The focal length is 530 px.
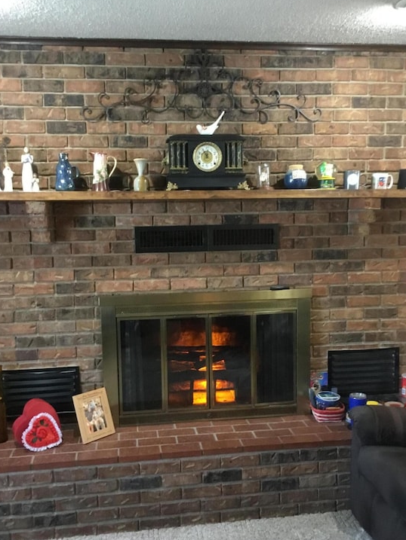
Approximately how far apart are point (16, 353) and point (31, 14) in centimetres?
166

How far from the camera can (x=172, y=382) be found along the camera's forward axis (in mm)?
2978

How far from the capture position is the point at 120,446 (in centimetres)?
264

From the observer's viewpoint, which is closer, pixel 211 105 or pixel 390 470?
pixel 390 470

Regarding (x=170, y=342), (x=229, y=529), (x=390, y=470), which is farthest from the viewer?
(x=170, y=342)

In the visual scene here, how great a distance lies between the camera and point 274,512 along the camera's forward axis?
2.63 metres

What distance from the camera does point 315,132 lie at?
2920 millimetres

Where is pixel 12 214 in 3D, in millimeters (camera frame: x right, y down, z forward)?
(-990, -289, 2778)

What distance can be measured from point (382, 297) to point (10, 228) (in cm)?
208

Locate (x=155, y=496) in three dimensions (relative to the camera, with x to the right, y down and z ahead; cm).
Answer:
(-23, 110, 255)

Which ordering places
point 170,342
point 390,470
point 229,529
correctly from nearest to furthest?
1. point 390,470
2. point 229,529
3. point 170,342

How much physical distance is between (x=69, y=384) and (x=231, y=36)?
201cm

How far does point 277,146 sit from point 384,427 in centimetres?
154

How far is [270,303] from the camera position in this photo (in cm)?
295

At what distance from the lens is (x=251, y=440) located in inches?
105

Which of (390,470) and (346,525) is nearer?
(390,470)

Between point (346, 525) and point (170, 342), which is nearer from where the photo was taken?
point (346, 525)

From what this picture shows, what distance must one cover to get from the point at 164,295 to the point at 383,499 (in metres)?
1.45

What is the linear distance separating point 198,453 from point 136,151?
5.18 ft

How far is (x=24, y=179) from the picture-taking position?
2.65m

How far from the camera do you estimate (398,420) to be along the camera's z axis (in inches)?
92.7

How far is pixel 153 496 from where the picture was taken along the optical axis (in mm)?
2547

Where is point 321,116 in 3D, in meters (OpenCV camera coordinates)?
(0.65, -0.84, 2.92)
